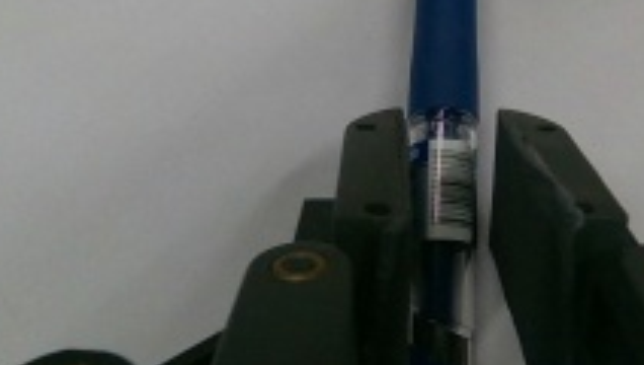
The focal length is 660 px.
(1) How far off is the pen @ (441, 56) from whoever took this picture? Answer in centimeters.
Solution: Roughly 9.8 cm.
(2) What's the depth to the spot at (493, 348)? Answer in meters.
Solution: Roughly 0.100 m.
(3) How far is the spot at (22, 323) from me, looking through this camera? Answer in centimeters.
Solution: Roughly 11.2 cm.
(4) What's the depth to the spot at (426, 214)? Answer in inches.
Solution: Roughly 3.6 in.
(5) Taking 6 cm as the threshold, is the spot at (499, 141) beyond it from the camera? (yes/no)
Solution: Yes.
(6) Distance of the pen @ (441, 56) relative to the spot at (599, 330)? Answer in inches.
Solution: Roughly 1.8 in.
